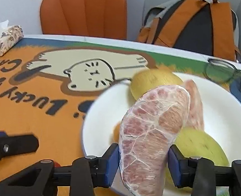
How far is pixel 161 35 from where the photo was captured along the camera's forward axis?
2.129 feet

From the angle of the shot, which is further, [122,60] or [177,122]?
[122,60]

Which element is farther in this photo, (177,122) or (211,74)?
(211,74)

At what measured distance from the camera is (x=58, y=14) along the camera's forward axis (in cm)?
101.3

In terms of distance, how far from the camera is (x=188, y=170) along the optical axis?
0.298ft

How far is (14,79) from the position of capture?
0.440 meters

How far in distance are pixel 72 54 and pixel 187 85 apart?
335 millimetres

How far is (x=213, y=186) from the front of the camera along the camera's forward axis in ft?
0.216

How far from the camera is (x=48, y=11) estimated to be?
0.982m

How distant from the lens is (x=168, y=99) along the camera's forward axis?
13.7 cm

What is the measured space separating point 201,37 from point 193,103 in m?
0.445

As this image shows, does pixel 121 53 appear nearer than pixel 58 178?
No

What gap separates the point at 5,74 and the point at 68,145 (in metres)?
0.317

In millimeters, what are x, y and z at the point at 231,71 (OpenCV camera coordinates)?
(214, -53, 352)

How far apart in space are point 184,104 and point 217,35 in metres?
0.533

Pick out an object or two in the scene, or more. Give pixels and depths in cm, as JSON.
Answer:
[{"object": "pomelo segment", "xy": [153, 137], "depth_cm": 13.0}, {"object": "plate", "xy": [228, 116], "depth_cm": 23.9}]

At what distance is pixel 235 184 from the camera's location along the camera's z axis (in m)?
0.071

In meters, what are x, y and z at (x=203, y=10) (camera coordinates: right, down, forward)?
(0.278, -0.304, 0.614)
